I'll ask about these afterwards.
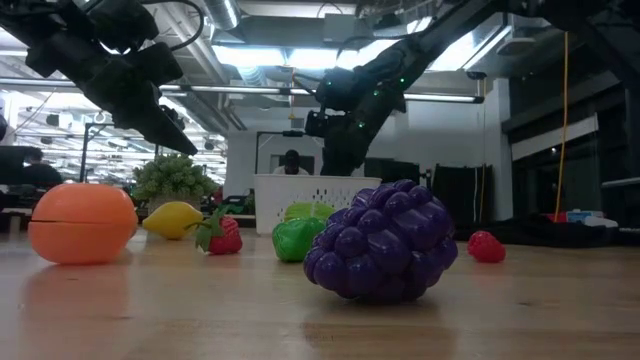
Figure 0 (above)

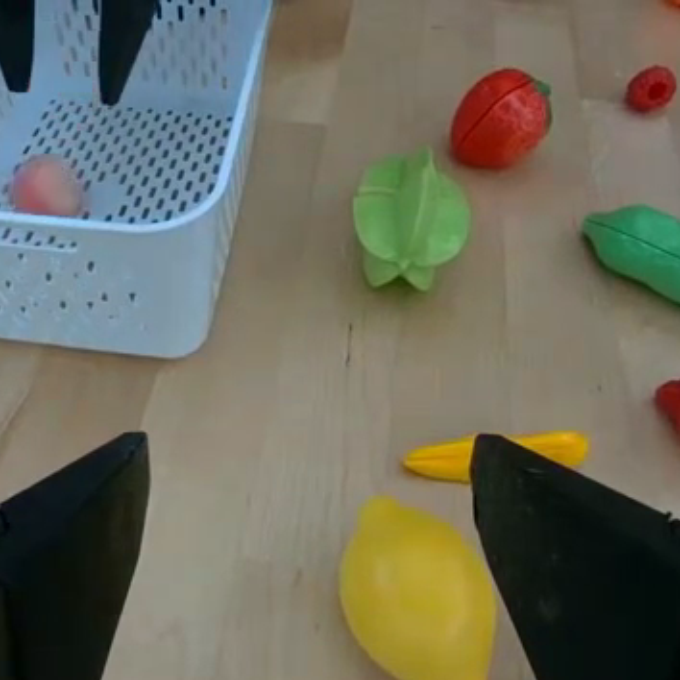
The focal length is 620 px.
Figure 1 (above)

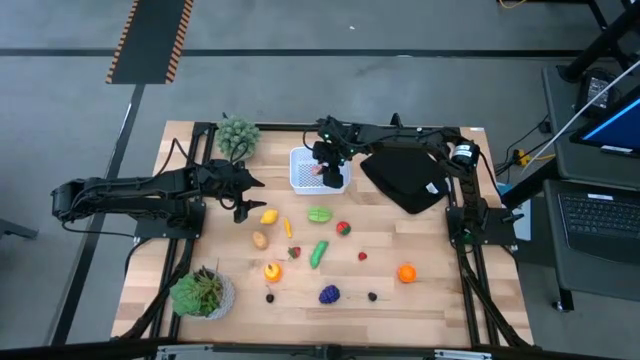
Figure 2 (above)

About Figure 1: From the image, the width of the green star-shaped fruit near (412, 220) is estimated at 4.8 cm.
